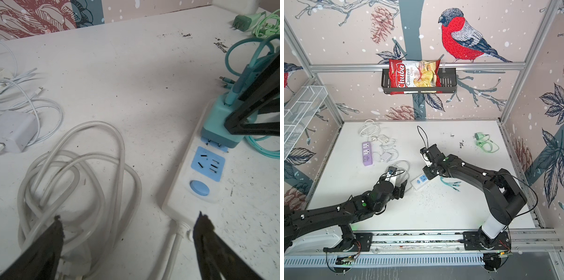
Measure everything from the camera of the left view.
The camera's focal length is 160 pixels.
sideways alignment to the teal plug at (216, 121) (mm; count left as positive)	-102
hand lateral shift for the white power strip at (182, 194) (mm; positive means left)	-62
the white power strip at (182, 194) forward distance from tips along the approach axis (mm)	64
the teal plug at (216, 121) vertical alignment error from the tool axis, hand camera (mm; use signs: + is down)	-23
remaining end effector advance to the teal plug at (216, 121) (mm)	101
